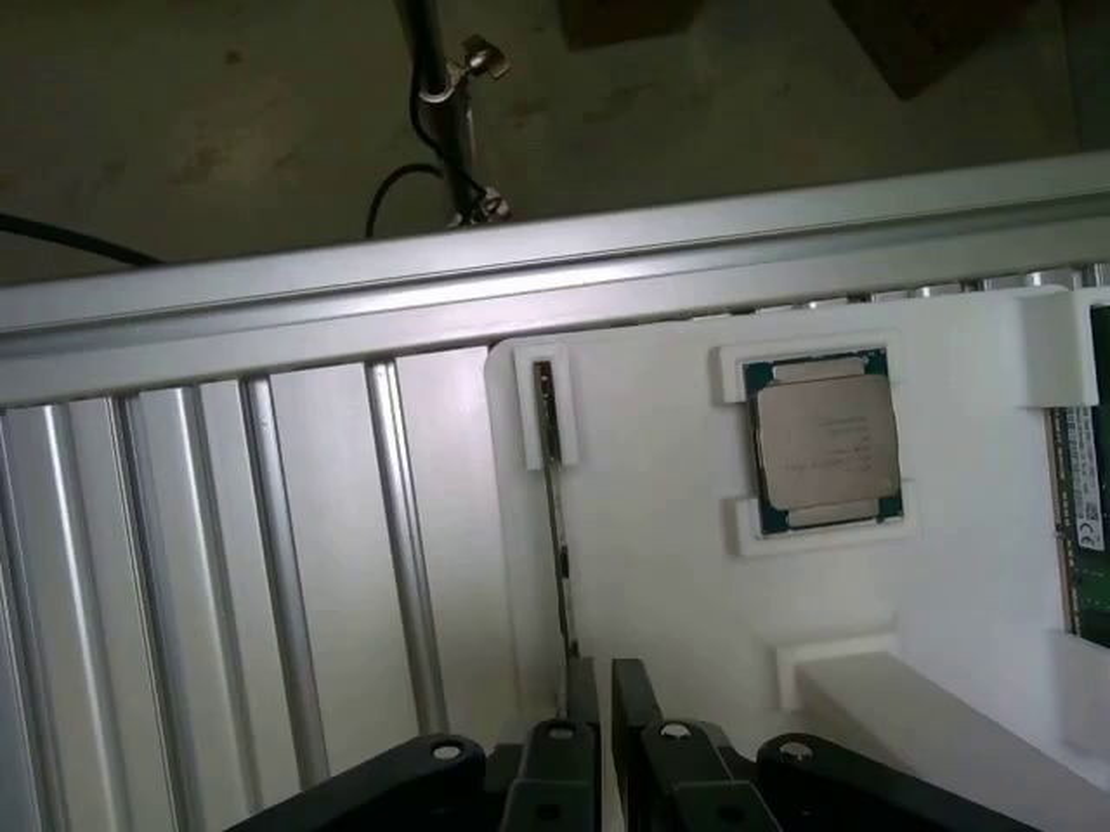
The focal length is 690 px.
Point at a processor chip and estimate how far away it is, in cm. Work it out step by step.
Pixel: (822, 411)
Opposite edges: (815, 358), (834, 525)
Size in pixels = sqrt((834 - 815)^2 + (525 - 358)^2) = 168 px
Real size ≈ 5.1 cm
Distance = focal length * real size / size in pixels = 690 * 5.1 / 168 = 20.9 cm
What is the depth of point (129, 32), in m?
1.05
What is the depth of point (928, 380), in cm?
22.1
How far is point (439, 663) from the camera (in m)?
0.22
